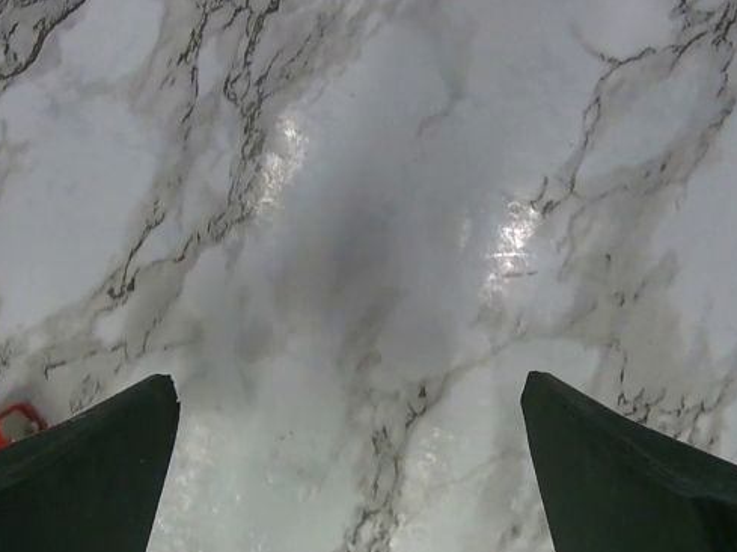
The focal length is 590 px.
If I drew a straight line from the surface at column 452, row 154 to the surface at column 362, row 192, how long would it be? -> 3.0 cm
How far does the camera sit from the surface at column 452, row 154? -> 18.4 cm
Estimate depth: the surface at column 279, row 492. -> 19.3 cm
Quick one: depth of the surface at column 85, row 518? -> 10.0 cm
What depth does the camera see the surface at column 458, row 331 at? -> 19.0 cm
The surface at column 85, row 518 from the surface at column 458, row 331, distance? -> 12.2 cm
